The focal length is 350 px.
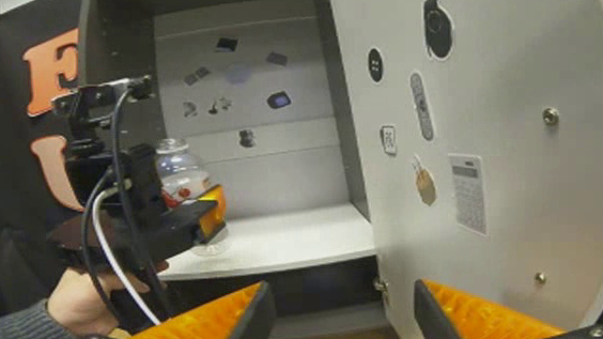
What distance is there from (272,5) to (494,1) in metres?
0.731

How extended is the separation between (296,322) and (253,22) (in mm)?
795

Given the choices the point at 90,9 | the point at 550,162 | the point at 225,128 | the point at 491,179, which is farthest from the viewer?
the point at 225,128

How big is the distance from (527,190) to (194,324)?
175 millimetres

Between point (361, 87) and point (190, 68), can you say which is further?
point (190, 68)

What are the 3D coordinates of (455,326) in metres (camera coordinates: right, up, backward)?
(0.052, -0.063, -0.097)

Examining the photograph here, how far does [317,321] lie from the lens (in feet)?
2.188

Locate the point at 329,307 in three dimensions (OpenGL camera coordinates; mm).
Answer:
(57, -356, -713)

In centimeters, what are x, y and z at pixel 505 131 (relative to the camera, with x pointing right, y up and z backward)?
(11.4, 2.4, -16.5)

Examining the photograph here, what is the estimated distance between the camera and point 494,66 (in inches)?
6.26

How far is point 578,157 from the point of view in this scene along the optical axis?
11.3cm

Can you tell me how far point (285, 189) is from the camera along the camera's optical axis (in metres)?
0.858

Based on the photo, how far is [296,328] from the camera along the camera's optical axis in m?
0.650

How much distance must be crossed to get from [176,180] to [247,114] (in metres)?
0.426

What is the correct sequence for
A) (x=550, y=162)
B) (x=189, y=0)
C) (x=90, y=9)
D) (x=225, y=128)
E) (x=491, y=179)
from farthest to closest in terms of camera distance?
(x=225, y=128) → (x=189, y=0) → (x=90, y=9) → (x=491, y=179) → (x=550, y=162)

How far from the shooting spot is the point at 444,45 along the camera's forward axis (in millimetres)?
205

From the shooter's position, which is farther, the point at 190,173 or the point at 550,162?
the point at 190,173

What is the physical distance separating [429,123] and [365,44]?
16.0 centimetres

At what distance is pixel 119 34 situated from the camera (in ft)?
1.716

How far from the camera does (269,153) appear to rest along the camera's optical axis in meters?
0.839

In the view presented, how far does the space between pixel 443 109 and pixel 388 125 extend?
11.8 centimetres

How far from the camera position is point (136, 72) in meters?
0.621

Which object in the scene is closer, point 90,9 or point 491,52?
point 491,52
